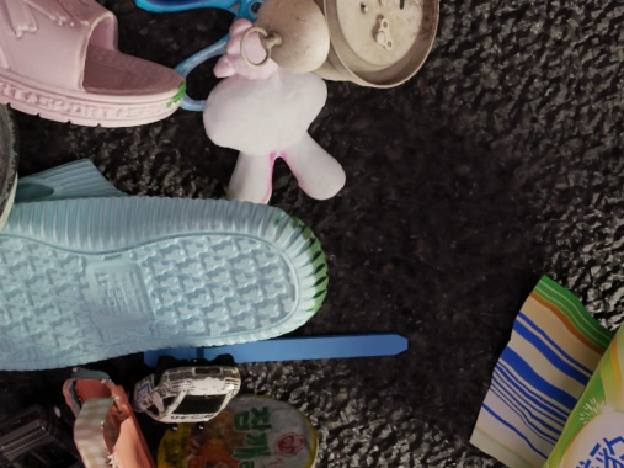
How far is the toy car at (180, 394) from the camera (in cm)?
67.1
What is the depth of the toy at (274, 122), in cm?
65.8
